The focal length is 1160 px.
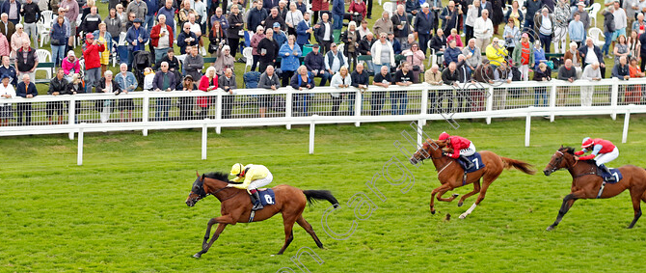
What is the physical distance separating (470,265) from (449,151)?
192 cm

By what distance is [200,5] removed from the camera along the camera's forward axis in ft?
71.7

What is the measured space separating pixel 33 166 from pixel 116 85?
2030mm

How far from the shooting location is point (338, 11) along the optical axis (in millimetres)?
22148

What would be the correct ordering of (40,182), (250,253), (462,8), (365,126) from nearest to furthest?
(250,253) < (40,182) < (365,126) < (462,8)

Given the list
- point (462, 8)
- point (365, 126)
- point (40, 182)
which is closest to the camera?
point (40, 182)

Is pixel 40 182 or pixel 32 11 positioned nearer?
pixel 40 182

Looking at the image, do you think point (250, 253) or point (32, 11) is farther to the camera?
point (32, 11)

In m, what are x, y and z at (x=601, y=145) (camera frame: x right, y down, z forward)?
(3.37, 0.11, 13.96)

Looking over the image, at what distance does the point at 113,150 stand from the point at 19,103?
1.51 metres

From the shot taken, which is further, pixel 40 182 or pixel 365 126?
pixel 365 126

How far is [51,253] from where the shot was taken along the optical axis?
1286 centimetres

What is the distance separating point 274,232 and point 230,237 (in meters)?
0.55

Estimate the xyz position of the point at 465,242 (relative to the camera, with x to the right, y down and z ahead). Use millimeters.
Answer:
(1673, 1248, 13596)

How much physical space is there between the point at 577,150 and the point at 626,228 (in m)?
3.61

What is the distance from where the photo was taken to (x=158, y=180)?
15651mm

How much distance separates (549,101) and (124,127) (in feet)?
23.6

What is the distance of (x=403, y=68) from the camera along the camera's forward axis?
1873 centimetres

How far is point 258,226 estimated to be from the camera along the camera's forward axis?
14060mm

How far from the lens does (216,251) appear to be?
1311cm

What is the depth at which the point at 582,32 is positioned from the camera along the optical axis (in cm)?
2213

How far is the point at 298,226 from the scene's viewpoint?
14.2 meters

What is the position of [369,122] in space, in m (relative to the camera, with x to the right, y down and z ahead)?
(0.75, -0.23, 18.63)
